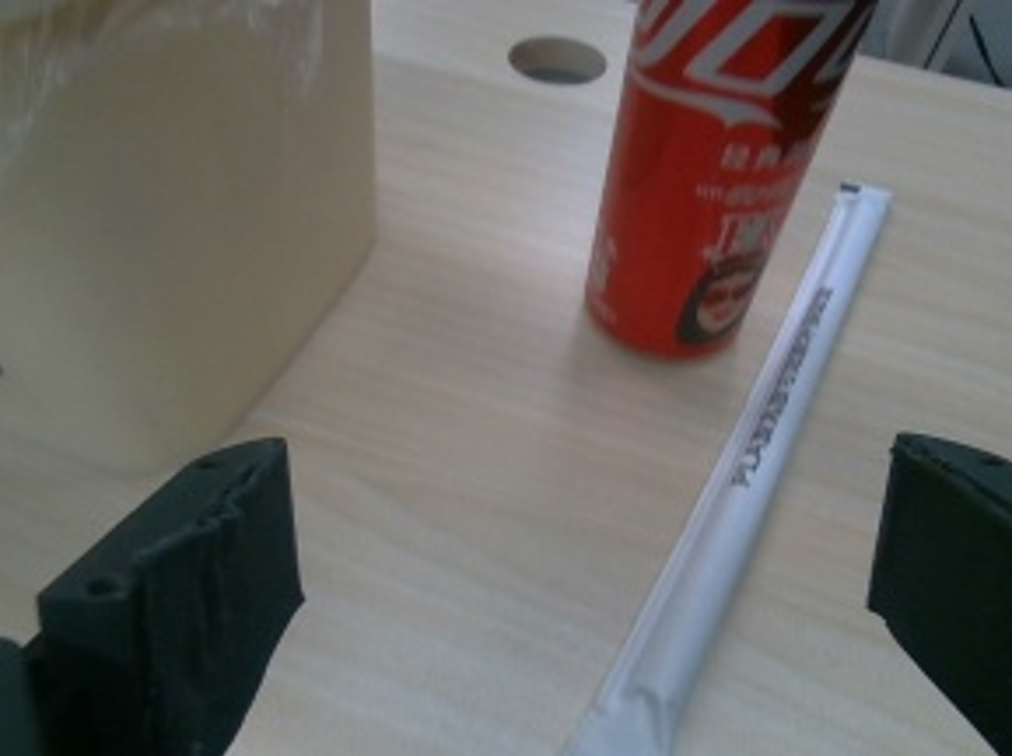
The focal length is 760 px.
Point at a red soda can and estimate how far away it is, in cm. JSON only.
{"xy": [737, 61], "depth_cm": 18.0}
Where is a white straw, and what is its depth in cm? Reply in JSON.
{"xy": [618, 750], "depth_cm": 18.2}
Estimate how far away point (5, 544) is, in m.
0.21
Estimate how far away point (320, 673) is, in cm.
19.1
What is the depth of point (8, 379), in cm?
19.2
